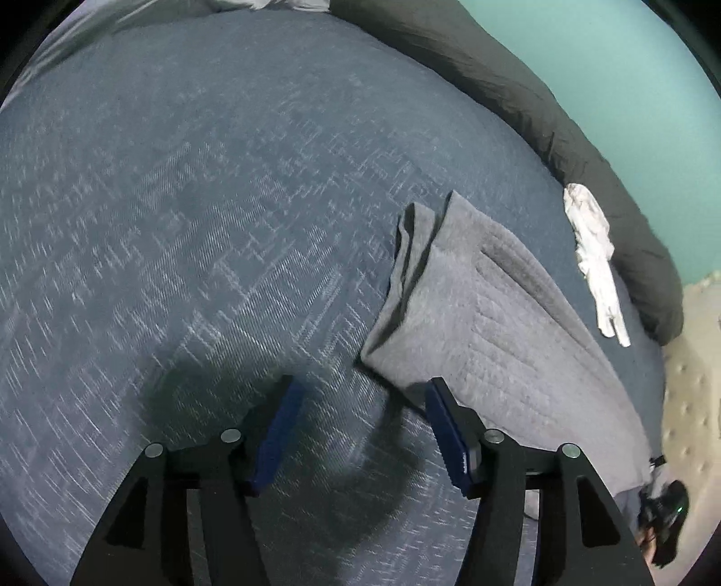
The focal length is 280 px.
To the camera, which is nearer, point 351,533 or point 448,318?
point 351,533

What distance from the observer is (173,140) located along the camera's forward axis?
0.135m

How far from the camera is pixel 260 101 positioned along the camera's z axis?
7.41 inches

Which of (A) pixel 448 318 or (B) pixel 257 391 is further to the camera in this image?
(A) pixel 448 318

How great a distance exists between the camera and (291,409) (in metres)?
0.099

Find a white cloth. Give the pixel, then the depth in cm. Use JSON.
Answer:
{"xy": [595, 262], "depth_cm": 46.9}

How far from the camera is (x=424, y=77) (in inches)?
17.05

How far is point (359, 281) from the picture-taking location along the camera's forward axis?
0.163 metres

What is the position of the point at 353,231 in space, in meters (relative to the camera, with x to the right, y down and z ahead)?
(-0.005, -0.048, 0.176)

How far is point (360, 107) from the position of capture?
256 millimetres

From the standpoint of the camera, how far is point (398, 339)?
13.0 cm

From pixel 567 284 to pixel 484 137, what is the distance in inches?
12.05

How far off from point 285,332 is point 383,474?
90 mm

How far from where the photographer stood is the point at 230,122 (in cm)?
16.4

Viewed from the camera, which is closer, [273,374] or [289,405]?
[289,405]

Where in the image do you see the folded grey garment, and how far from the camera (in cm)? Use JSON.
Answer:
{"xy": [487, 316], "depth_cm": 17.0}

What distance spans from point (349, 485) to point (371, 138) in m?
0.279

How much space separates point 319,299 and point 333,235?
4.6cm

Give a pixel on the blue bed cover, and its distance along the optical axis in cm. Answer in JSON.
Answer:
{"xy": [180, 203], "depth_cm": 12.6}

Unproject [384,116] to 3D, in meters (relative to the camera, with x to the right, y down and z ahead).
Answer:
(0.028, -0.223, 0.270)
